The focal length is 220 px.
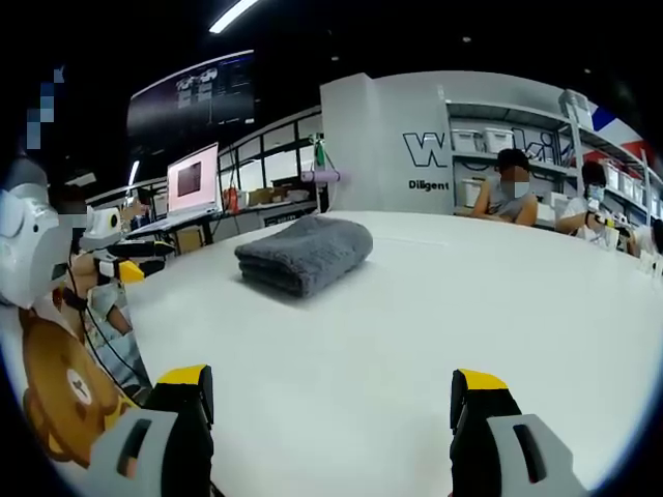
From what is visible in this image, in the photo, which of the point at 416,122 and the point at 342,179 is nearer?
the point at 416,122

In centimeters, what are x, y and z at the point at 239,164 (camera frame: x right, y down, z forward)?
(-227.4, -249.9, 455.5)

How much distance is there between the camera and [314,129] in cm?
328.0

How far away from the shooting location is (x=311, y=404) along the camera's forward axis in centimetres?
14.5

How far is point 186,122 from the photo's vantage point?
0.544 m

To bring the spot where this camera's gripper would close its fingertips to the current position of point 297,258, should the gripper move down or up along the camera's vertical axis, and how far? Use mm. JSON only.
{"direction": "up", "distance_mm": 67}

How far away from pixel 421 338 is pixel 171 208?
1.009 meters

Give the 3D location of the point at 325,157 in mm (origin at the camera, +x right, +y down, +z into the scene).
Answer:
(-92, -1389, 2545)

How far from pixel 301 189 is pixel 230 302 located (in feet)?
9.346

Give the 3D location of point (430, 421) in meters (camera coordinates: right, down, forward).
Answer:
(0.070, 0.111, 0.115)

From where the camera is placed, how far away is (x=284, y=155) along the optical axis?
3815 mm

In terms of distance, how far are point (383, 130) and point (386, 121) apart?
5.40 inches

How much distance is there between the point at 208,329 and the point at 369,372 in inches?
8.15

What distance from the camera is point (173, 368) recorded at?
0.564 feet

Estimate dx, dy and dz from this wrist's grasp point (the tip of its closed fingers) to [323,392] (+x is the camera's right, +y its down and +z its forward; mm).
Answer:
(-19, 47, 28)

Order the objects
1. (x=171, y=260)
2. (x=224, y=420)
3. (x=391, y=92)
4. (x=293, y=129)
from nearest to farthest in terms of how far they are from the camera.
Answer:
(x=224, y=420) → (x=171, y=260) → (x=391, y=92) → (x=293, y=129)

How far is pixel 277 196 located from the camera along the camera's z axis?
9.867ft

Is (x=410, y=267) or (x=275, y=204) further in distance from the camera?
(x=275, y=204)

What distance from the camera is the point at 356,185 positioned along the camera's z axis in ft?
8.792

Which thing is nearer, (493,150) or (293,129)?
(493,150)

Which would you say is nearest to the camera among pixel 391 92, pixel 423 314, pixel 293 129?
pixel 423 314

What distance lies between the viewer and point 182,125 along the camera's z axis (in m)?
0.544

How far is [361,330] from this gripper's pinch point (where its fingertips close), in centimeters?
10.5

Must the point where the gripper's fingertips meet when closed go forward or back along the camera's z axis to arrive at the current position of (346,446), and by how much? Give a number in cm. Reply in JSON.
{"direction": "back", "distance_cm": 2.0}

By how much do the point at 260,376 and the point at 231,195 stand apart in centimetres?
249.1

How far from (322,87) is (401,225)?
291.4 centimetres

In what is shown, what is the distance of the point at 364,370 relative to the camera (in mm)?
176
